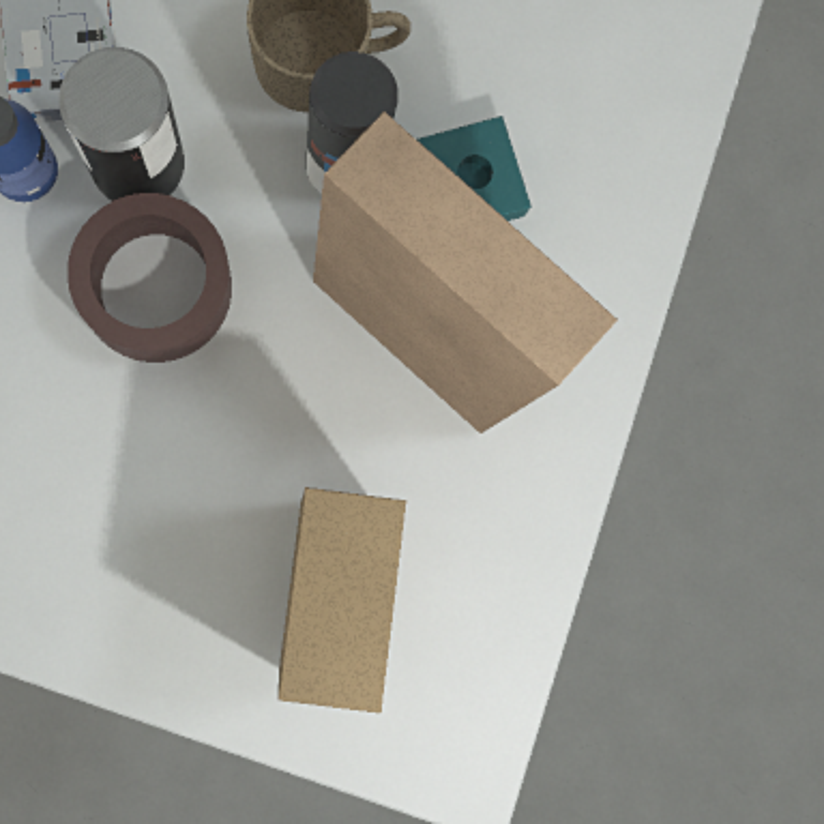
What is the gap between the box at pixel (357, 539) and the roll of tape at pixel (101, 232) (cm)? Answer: 12.7 cm
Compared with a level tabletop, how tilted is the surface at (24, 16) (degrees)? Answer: 0°
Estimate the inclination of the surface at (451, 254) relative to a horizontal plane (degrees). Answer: 0°
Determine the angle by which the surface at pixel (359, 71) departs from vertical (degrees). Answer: 90°
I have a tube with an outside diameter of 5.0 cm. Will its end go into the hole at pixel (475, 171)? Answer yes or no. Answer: No
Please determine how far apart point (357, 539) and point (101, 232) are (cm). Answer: 28.6 cm
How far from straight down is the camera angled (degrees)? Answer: 9°
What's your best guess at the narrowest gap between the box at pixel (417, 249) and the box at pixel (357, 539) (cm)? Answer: 8.7 cm
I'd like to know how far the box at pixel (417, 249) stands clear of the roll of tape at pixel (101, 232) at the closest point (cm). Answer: 5.6 cm
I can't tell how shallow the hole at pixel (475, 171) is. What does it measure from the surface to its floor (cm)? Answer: 1.7 cm
